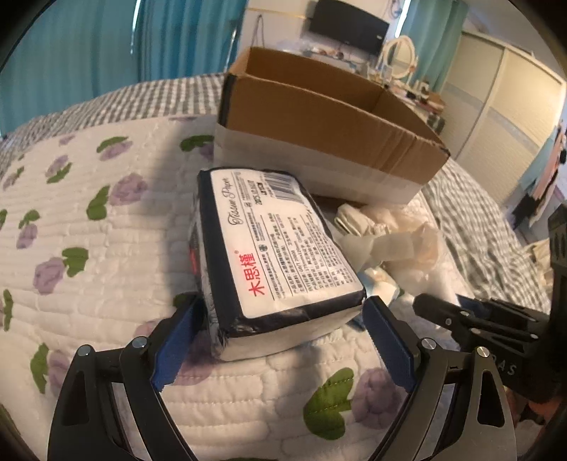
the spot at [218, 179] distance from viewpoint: 13 cm.
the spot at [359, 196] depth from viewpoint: 20 cm.
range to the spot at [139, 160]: 20 cm.
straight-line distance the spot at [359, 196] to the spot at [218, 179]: 13 cm.
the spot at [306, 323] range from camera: 9 cm.
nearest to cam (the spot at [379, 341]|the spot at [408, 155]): The spot at [379, 341].
